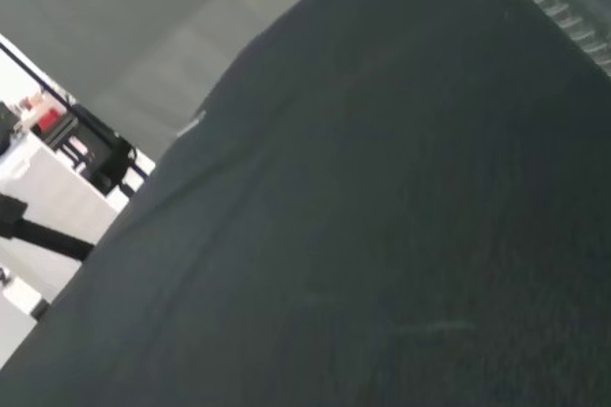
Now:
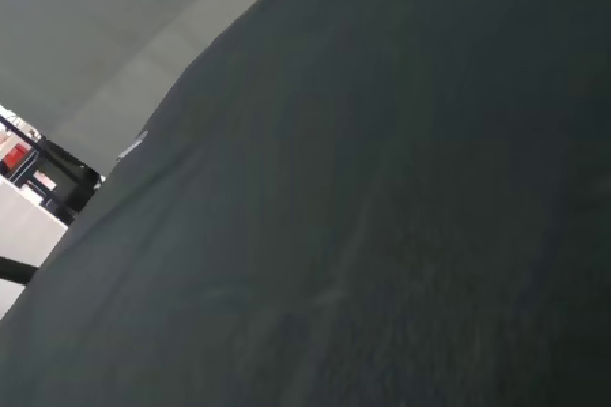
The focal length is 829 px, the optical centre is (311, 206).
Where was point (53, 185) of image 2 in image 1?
[85, 150]
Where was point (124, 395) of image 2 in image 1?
[211, 395]
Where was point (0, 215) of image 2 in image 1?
[38, 180]
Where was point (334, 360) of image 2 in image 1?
[460, 392]
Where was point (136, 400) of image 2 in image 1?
[226, 403]
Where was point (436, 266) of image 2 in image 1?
[575, 304]
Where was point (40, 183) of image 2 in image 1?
[73, 147]
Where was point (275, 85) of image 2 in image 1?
[352, 79]
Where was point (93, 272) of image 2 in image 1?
[158, 258]
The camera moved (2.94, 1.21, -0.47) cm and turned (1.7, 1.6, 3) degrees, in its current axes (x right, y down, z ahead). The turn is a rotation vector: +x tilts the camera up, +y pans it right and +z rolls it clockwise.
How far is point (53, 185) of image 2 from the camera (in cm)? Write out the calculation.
Match in image 1: (85, 150)
Lens distortion: small
With the camera's turn undone = (85, 150) rotated by (-1.7, -1.6, -3) degrees = (58, 187)
Parallax in x = 58 - 53 = 5 px, too small to triangulate
Depth ≈ 367.9 cm
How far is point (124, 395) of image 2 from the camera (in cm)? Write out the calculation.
Match in image 1: (211, 395)
Lens distortion: small
With the camera's turn undone = (211, 395) rotated by (-1.7, -1.6, -3) degrees = (197, 427)
Parallax in x = 197 - 124 = 73 px
Pixels from centre = 197 - 311 = -114 px
Depth = (focal length × move right - pixels from centre × move ahead) / parallax = (829 × 2.94 - (-114) × (-0.47)) / 73 = (2437.26 - 53.58) / 73 = 2383.68 / 73 = 32.7 cm
